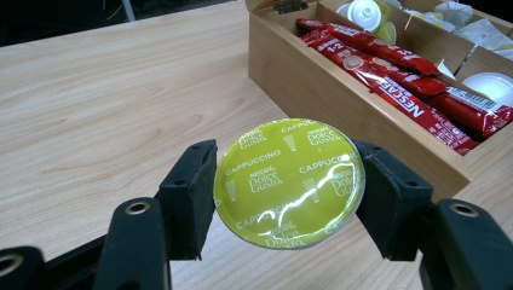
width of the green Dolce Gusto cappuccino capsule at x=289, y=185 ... 45 millimetres
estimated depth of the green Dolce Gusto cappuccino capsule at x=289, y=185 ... 76 millimetres
